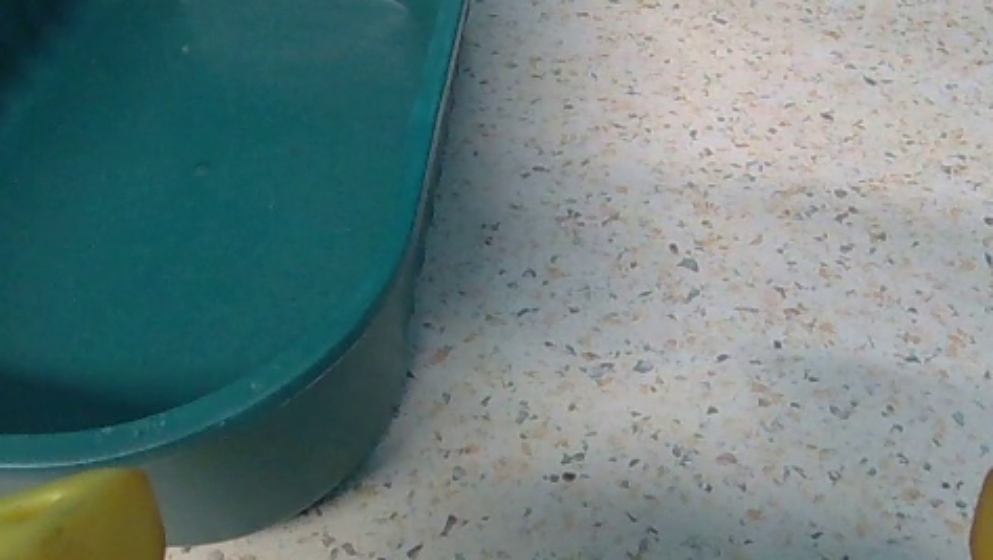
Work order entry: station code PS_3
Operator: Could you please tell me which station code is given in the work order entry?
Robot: The station code is PS_3.
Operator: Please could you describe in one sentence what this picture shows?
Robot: The picture shows part of a teal container with a rounded corner on a pale speckled surface, with yellow gripper tips at the lower edges.
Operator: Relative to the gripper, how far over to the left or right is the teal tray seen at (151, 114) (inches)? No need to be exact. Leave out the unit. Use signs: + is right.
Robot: -5
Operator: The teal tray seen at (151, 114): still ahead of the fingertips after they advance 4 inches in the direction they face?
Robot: yep
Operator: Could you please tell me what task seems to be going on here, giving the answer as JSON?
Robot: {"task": "unclear; the gripper is open near a container on a speckled surface"}
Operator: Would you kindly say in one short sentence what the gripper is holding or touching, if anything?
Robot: The gripper doesn't appear to be holding anything.
